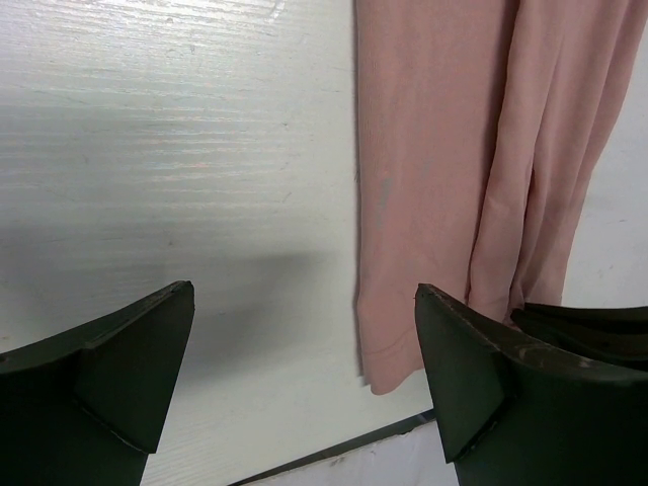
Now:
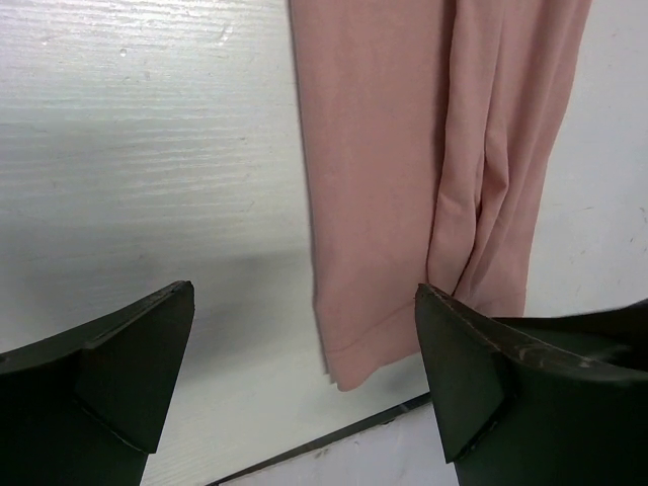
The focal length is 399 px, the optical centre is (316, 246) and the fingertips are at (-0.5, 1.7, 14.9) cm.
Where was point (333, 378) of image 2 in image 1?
[367, 380]
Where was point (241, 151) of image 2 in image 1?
[282, 137]
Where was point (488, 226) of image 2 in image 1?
[534, 232]
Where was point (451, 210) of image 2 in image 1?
[498, 212]
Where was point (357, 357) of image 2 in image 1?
[394, 360]
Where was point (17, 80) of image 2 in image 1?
[57, 45]
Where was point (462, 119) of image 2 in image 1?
[516, 118]
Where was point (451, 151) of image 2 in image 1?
[502, 151]
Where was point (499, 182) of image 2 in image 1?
[547, 187]
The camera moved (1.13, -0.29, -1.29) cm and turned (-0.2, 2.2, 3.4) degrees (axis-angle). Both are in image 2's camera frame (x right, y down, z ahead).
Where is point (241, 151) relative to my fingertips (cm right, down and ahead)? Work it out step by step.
Match in image 1: (282, 137)
Lens distortion: small
Corrected for the turn = (282, 137) rotated by (0.2, -2.2, -3.4) degrees = (260, 138)
Parallax in x = 260 - 241 = 19 px
Pixels from centre = 260 - 316 = -56 px
Depth = (focal length * move right - pixels from centre * move ahead) / parallax = (399 * 1.13 - (-56) * (-1.29)) / 19 = (450.87 - 72.24) / 19 = 378.63 / 19 = 19.9 cm
Right of the camera = (x - centre x) * depth / focal length = (241 - 316) * 19.9 / 399 = -3.7 cm
Down from the camera = (y - centre y) * depth / focal length = (151 - 246) * 19.9 / 399 = -4.7 cm
From the fingertips = (right, down, depth) - fingertips = (-3.7, -4.7, 19.9) - (-0.5, 1.7, 14.9) = (-3.2, -6.4, 5.0) cm
If I closed now, would that point be between the fingertips? no
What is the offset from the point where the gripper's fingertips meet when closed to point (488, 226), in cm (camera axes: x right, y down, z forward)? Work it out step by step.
Match in image 1: (534, 232)
Lens distortion: small
Corrected for the turn = (534, 232) rotated by (0.2, -2.2, -3.4) degrees = (513, 219)
Parallax in x = 513 - 488 = 25 px
Pixels from centre = 513 - 316 = 197 px
Depth = (focal length * move right - pixels from centre * move ahead) / parallax = (399 * 1.13 - 197 * (-1.29)) / 25 = (450.87 - (-254.13)) / 25 = 705 / 25 = 28.2 cm
Right of the camera: about 12.3 cm
Down from the camera: about -1.5 cm
From the fingertips = (right, down, depth) - fingertips = (12.3, -1.5, 28.2) - (-0.5, 1.7, 14.9) = (12.8, -3.2, 13.3) cm
If I closed now, would that point be between the fingertips? no
